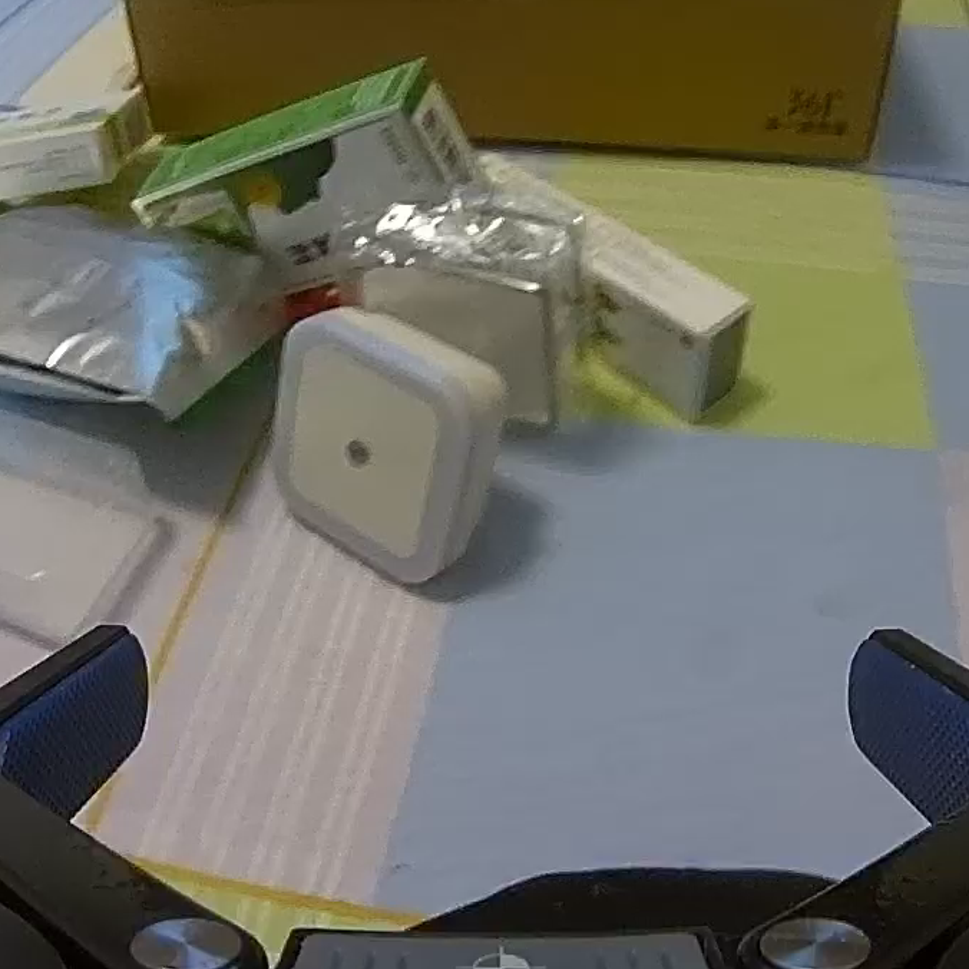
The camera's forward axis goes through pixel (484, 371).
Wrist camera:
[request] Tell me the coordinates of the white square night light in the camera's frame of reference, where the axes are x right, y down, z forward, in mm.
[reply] -28, 19, 292
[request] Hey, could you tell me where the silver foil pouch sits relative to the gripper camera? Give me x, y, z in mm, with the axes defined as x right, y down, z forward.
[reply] -131, -20, 319
